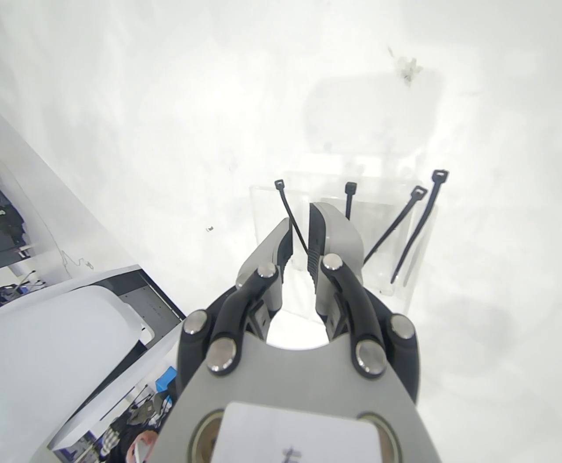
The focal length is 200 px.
Along the camera's viewing axis, the spot at (145,84) is 17.4 cm out.
The camera's distance to the spot at (487,94) comes out to 8.9 cm.
The scene depth at the spot at (73,151) is 27.3 cm.
